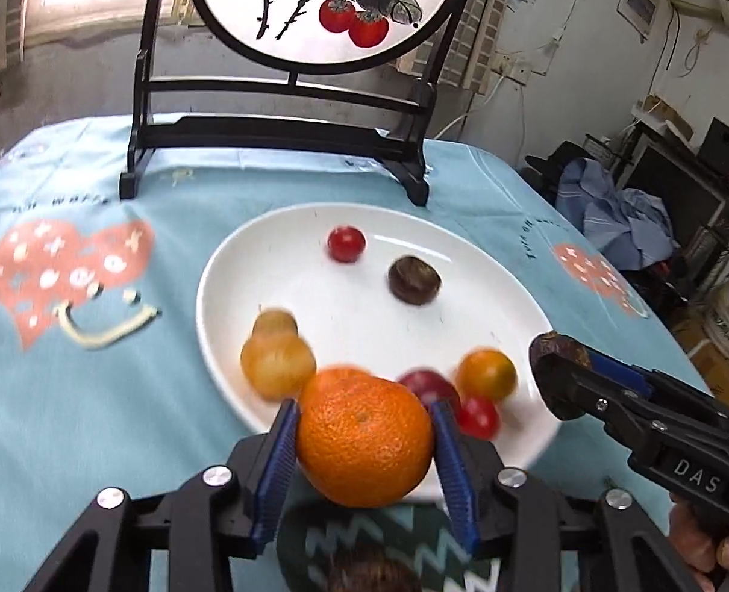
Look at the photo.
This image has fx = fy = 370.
From the look of it, the point at <509, 98> is 1.097 m from the camera.
Comparing the point at <279, 391> with the point at <364, 61>, the nearer to the camera is the point at <279, 391>.
The point at <279, 391> and the point at <637, 271> sit about 1.061 m from each other.
The estimated depth of the point at <637, 271> from the camera is 0.843 m.
In this image, the depth of the point at <541, 303> is roughly 0.338 m.
distance from the point at <541, 303> to the point at <364, 61> is roughly 0.324 m
